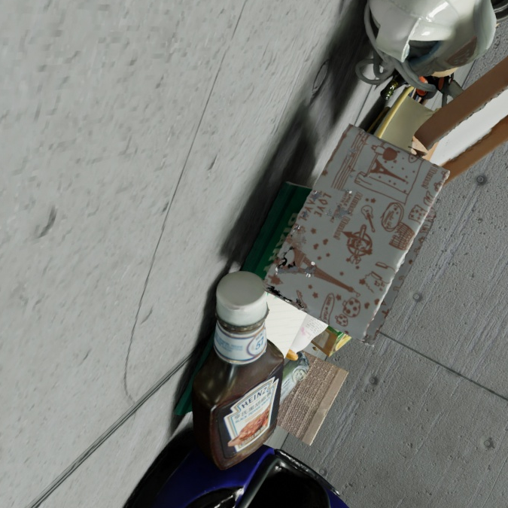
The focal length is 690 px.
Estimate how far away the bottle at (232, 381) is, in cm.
54.4
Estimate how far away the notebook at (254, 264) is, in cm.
60.1
